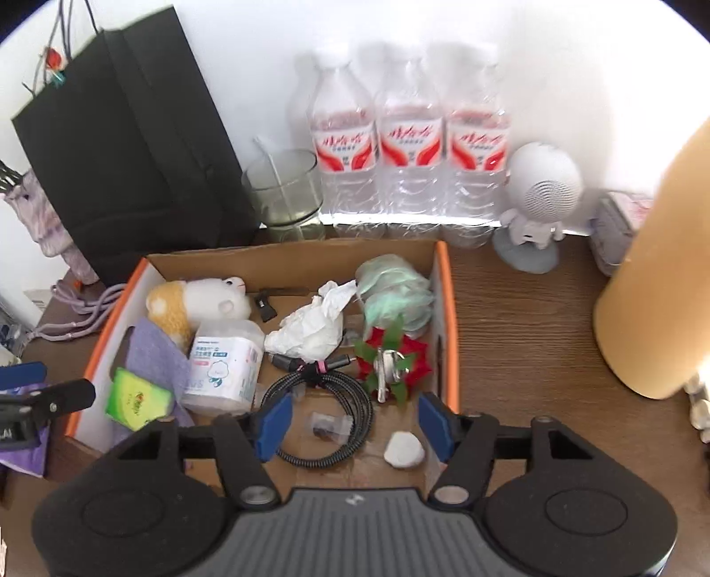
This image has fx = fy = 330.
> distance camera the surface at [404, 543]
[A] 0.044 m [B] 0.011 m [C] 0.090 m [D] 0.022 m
A
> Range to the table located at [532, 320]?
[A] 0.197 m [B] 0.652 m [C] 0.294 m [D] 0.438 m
C
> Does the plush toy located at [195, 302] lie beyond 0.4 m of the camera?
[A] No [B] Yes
A
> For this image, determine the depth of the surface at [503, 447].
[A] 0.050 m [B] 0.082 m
B
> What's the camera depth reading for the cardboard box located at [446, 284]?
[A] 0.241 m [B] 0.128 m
A
